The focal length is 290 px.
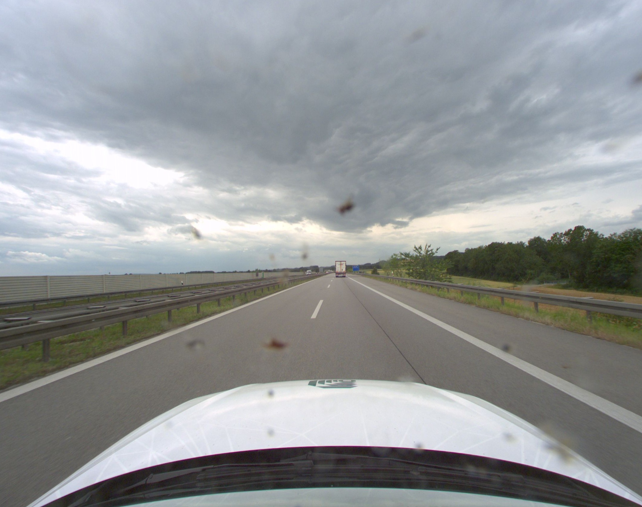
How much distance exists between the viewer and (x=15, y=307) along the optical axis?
1860cm

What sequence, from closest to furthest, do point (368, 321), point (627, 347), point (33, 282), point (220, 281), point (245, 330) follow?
point (627, 347), point (245, 330), point (368, 321), point (33, 282), point (220, 281)

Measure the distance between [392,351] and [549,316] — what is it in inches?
221

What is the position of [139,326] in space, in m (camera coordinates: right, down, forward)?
(-5.09, 2.03, 8.24)

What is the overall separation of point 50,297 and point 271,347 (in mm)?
23617

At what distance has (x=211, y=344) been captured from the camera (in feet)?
20.6

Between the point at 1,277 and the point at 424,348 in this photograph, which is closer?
the point at 424,348

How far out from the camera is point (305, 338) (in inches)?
256

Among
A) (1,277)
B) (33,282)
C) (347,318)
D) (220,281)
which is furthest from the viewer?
(220,281)

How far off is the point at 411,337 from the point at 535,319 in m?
4.46

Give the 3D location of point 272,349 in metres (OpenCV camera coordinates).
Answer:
(-0.94, 1.85, 5.62)

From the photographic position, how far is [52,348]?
6.09 meters

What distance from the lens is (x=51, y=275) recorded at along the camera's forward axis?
21222 millimetres

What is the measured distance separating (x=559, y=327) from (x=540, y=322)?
80cm

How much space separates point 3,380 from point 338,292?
17406 mm

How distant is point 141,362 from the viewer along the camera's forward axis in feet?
16.4

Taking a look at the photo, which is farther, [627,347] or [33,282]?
[33,282]

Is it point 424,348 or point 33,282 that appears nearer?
point 424,348

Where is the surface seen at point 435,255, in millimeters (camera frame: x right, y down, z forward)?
(14462, 322, 36270)

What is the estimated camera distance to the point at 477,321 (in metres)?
8.22

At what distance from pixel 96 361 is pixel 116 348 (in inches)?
43.2

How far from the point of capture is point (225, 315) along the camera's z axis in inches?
410

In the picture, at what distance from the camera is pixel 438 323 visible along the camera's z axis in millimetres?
8073
